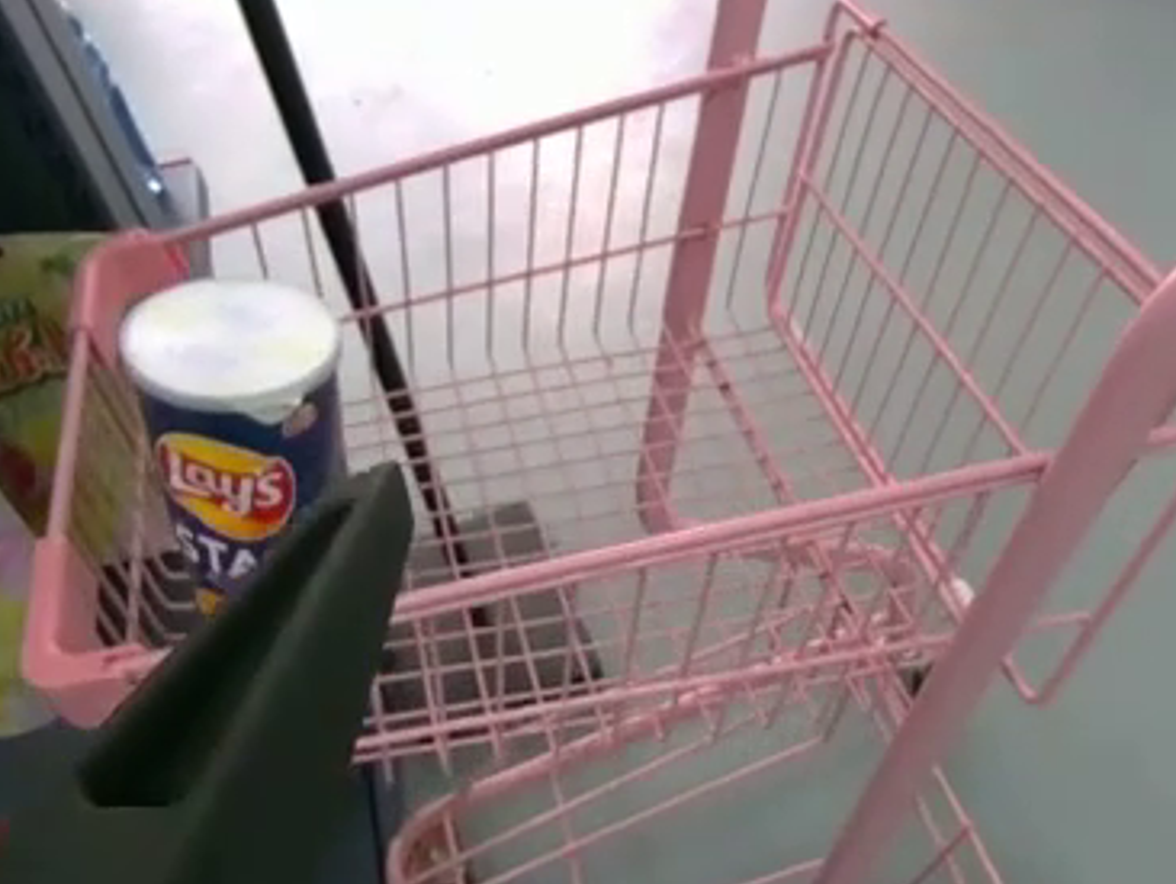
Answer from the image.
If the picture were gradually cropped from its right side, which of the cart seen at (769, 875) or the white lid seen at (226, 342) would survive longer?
the white lid
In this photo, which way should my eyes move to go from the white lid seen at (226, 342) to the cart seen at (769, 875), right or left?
right
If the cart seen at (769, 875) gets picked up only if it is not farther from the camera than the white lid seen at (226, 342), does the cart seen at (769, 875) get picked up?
no
